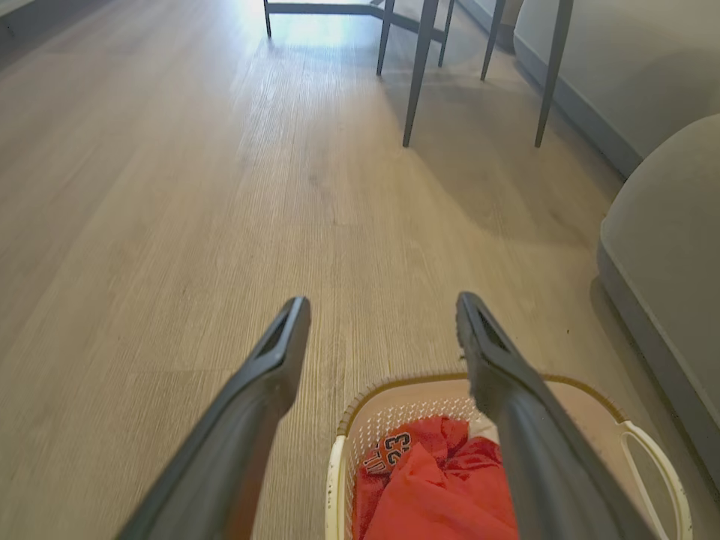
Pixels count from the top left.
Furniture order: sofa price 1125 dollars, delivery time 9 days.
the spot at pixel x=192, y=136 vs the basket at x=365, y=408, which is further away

The spot at pixel x=192, y=136.

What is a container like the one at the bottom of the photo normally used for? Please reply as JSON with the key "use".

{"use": "holding and carrying laundry or other household items"}

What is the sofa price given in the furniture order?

The sofa price is 1125 dollars.

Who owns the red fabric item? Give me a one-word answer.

Unknown

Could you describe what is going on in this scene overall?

Two dark gripper fingers reach over a pale basket with red fabric inside, standing on a wood-look floor. Thin dark furniture legs stand further back, and light grey upholstered-looking furniture runs along the right side.

